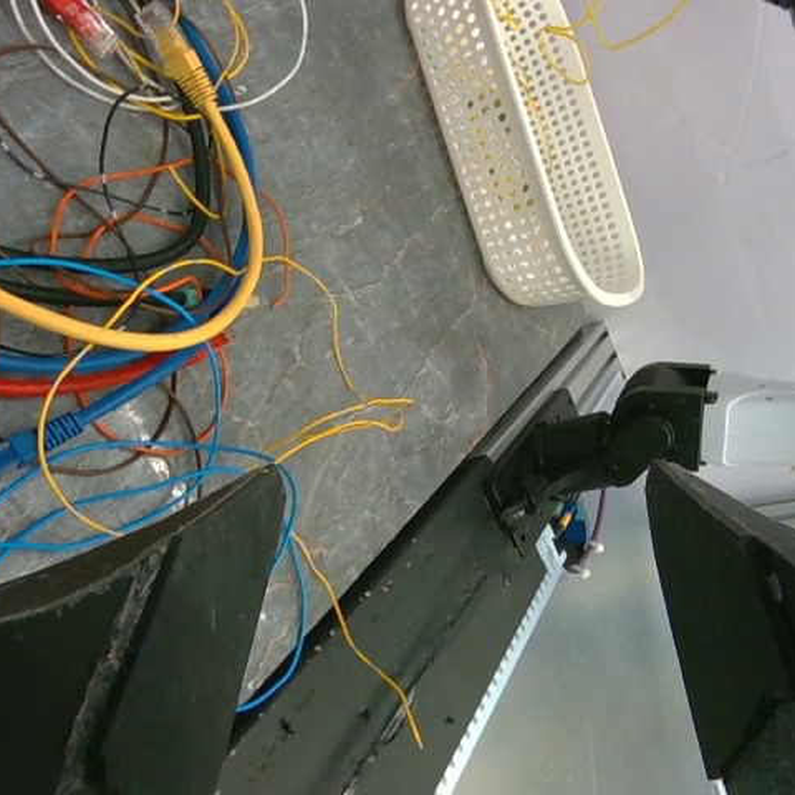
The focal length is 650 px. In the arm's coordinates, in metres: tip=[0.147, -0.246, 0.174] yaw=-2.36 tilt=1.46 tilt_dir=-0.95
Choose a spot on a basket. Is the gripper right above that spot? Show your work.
Basket: pixel (520, 128)
Going straight down, the gripper lands at: (87, 576)
Offset right in the image ≈ 0.186 m
Offset up in the image ≈ 0.365 m
Image right, in the arm's axes = (cos(yaw), sin(yaw)) = (cos(-2.36), sin(-2.36)) = (-0.710, -0.704)
Image up, in the arm's axes = (-sin(yaw), cos(yaw)) = (0.704, -0.710)
Move = offset right × image right + offset up × image up = 0.186 × (-0.710, -0.704) + 0.365 × (0.704, -0.710) = (0.125, -0.390) m
New position = tip + move = (0.147, -0.246) + (0.125, -0.390) = (0.272, -0.636) m
Length of the move = √(0.125² + (-0.390)²) = 0.410 m
Lined up (within 0.02 m)? 0.410 ≥ 0.02, so no
